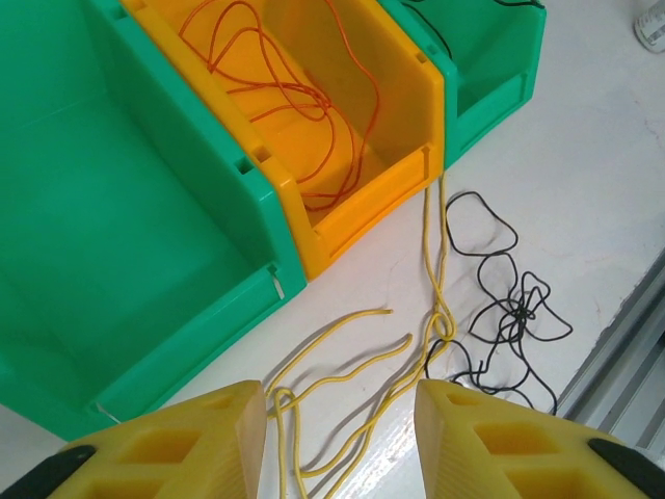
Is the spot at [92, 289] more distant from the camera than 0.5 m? No
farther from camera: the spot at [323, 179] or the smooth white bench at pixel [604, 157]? The smooth white bench at pixel [604, 157] is farther.
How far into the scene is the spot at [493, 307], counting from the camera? About 28.8 cm.
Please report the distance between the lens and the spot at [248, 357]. About 22.7 cm from the camera.
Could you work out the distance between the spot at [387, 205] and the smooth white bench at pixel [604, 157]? roughly 26.2 cm
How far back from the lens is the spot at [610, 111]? About 39.8 cm from the camera.
